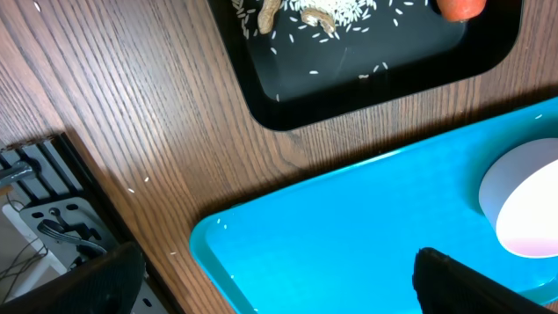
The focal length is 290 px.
Compare the depth of the spot at 539,144 and the spot at 417,248; which is closer to the camera? Return JSON.
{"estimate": "spot at 539,144"}
Compare the depth of the spot at 81,91 and the spot at 293,227; which is closer to the camera? Return JSON.
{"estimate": "spot at 81,91"}
Compare the depth of the spot at 456,213 and the spot at 17,107; which is closer to the camera? Return JSON.
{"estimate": "spot at 17,107"}
What's the range from the camera to the spot at 429,32, in mm? Return JSON.
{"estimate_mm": 220}
If I drew a straight line from the spot at 456,213 to the spot at 293,227, how long would it be, in mm? Return JSON.
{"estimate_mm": 179}
